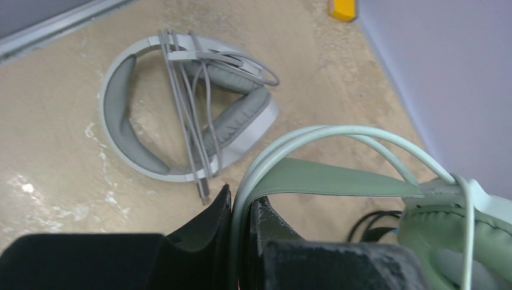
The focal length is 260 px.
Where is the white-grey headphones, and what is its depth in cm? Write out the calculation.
Position in the image: (201, 57)
Edge pixels: (114, 59), (249, 150)
Size in the image = √((249 - 114)² + (150 - 59)²) = 163 px
Physical size ≈ 17.6 cm
Depth = focal length · physical size / size in the image = 260 · 17.6 / 163 = 28.1 cm
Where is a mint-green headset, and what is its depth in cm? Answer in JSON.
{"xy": [456, 220], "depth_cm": 16.6}
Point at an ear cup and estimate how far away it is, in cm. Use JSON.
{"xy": [431, 229], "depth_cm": 17.5}
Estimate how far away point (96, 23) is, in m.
0.33
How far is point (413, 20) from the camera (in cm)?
44.0
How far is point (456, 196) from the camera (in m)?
0.16
